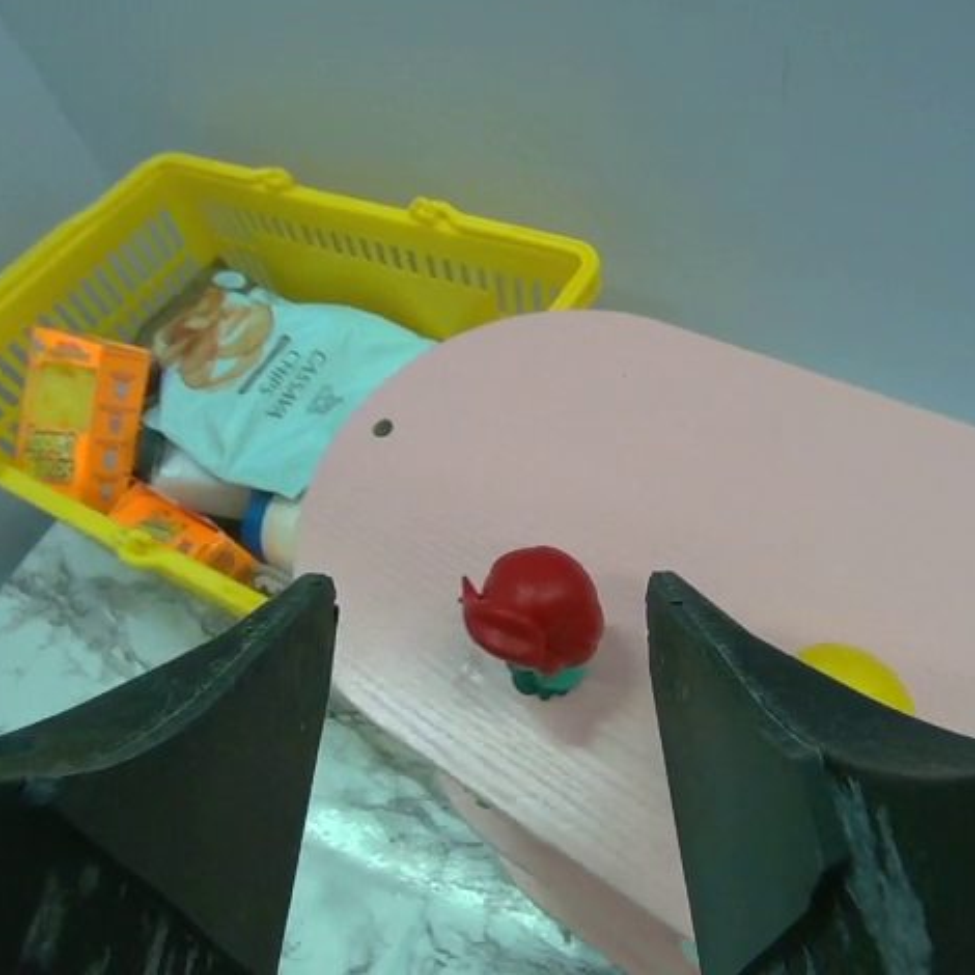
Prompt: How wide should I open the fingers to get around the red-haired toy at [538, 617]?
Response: 33 mm.

